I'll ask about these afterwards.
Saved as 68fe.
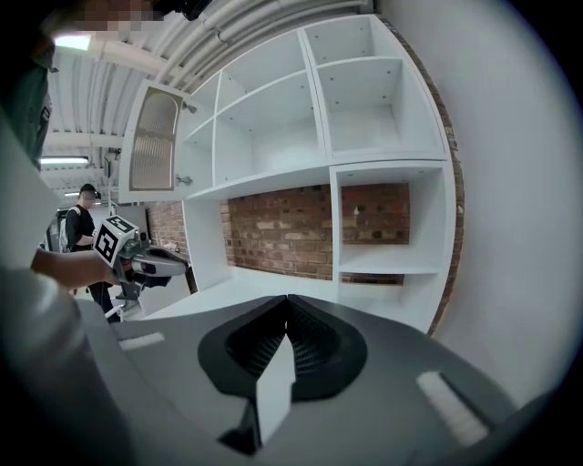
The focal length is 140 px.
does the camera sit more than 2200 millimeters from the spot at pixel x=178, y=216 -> no
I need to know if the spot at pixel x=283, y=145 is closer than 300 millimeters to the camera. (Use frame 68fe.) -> no
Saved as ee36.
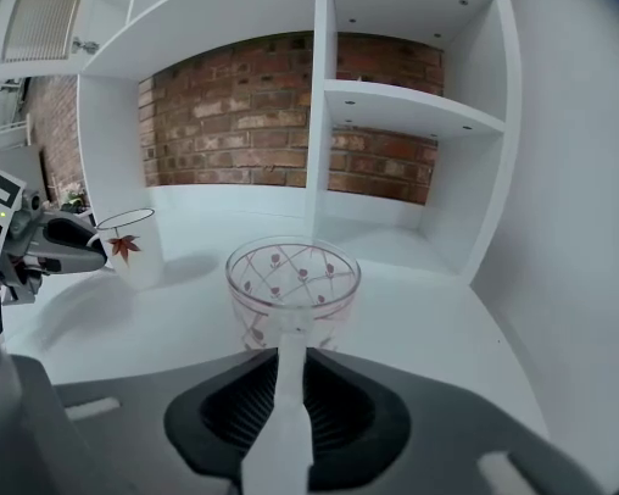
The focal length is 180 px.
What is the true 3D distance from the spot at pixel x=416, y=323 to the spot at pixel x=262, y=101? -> 638 millimeters
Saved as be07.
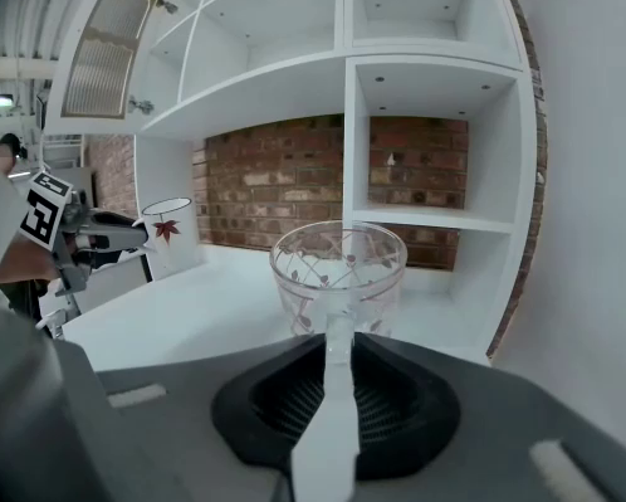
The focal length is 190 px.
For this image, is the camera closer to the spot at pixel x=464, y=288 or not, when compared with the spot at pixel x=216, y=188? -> yes
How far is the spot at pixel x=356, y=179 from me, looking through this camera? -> 286 millimeters
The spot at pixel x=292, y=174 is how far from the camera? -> 622 millimeters
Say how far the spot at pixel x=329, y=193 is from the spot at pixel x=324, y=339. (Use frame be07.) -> 547 millimeters
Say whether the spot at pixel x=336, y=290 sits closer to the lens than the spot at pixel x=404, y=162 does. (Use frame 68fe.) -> no
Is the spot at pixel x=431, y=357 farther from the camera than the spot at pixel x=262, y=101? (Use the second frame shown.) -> no
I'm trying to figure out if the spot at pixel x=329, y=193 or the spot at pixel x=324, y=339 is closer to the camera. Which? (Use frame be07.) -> the spot at pixel x=324, y=339
